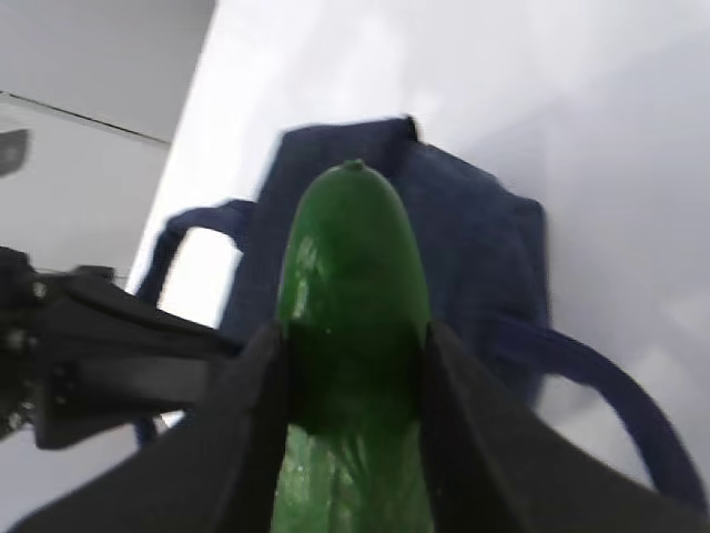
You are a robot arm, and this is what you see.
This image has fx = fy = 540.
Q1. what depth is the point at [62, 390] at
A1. 19.3 centimetres.

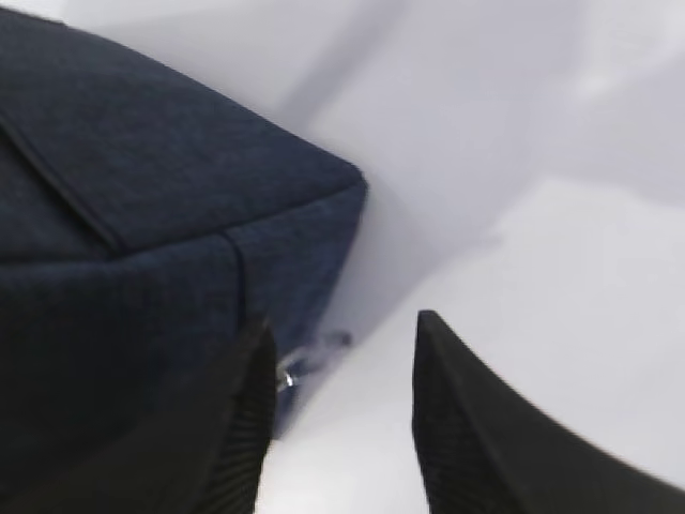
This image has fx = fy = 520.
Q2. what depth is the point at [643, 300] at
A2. 18.5 centimetres.

